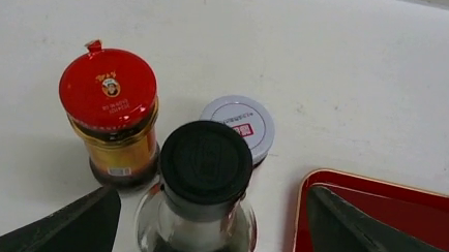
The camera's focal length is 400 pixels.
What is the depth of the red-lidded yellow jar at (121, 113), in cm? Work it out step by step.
Actual size ~ 6.2 cm
Edge pixels: (68, 115), (157, 113)
Size in the image = sqrt((157 - 68)**2 + (115 - 113)**2) = 89 px
Distance = focal length * actual size / size in the image = 400 * 6.2 / 89 = 27.9 cm
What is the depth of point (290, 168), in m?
0.415
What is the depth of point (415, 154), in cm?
44.1
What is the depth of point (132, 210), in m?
0.377
